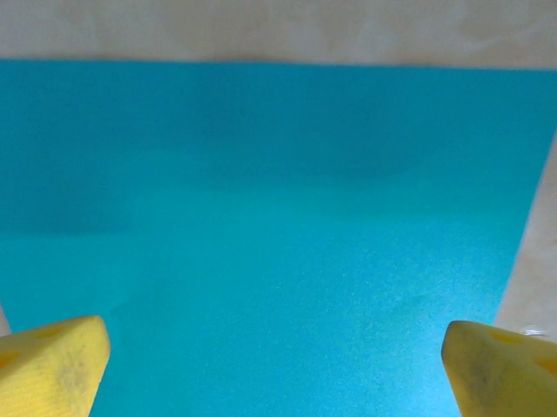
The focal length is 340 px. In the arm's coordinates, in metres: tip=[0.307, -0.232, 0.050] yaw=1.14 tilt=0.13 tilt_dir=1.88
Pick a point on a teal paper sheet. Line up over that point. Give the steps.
Teal paper sheet: pixel (277, 232)
Spot straight below the gripper: (266, 267)
Error right in the image ≈ 0.003 m
Error up in the image ≈ 0.015 m
Image right, in the arm's axes = (cos(yaw), sin(yaw)) = (cos(1.14), sin(1.14)) = (0.418, 0.909)
Image up, in the arm's axes = (-sin(yaw), cos(yaw)) = (-0.909, 0.418)
Move = error right × image right + error up × image up = 0.003 × (0.418, 0.909) + 0.015 × (-0.909, 0.418) = (-0.012, 0.009) m
Goal = tip + move = (0.307, -0.232) + (-0.012, 0.009) = (0.295, -0.223) m
Distance to move = √((-0.012)² + 0.009²) = 0.015 m
Already lined up (within 0.02 m)? 0.015 < 0.02, so yes
